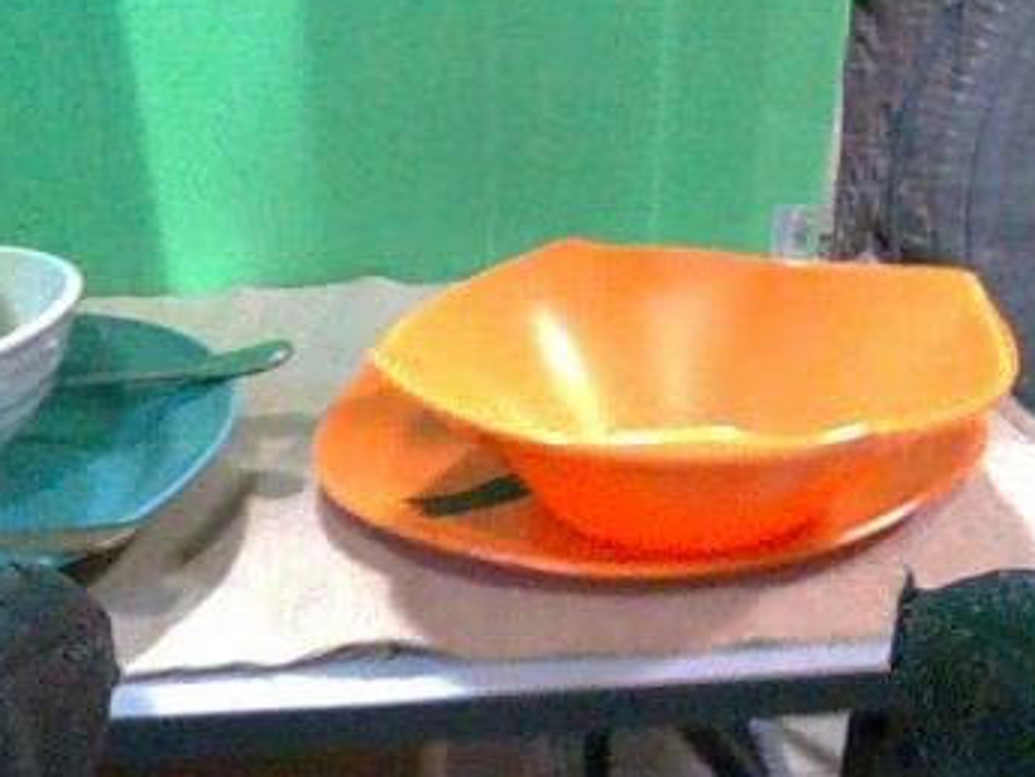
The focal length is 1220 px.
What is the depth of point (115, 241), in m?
0.59
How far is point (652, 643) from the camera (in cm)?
33.3
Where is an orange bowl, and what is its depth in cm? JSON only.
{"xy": [694, 403], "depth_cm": 42.4}
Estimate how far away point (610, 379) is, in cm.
42.9
